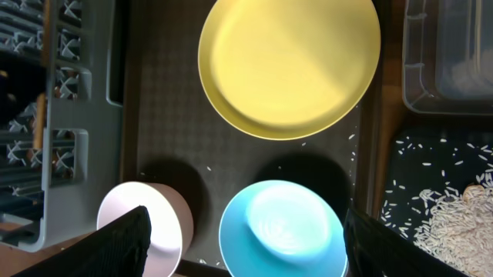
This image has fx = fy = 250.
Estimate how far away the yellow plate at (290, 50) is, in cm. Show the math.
Real size ≈ 18.2 cm
Edges: (199, 70), (375, 70)
Size in pixels = 375 − 199 = 176 px
Distance from the camera = focal length × real size / size in pixels = 250 × 18.2 / 176 = 25.9 cm
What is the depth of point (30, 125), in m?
0.379
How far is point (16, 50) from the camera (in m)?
0.383
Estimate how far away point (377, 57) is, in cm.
22.7
